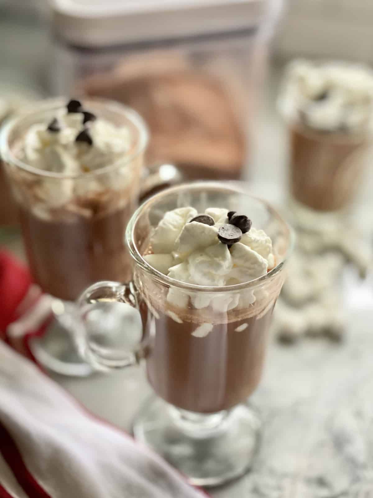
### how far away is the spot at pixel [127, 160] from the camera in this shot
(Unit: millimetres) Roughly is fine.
452

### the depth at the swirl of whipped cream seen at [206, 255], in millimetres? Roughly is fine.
392

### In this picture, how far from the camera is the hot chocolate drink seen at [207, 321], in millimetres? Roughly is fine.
397

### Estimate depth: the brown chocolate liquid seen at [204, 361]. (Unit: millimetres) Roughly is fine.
415

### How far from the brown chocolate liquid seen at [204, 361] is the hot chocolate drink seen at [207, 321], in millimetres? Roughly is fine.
28

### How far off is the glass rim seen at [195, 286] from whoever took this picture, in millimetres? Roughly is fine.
381

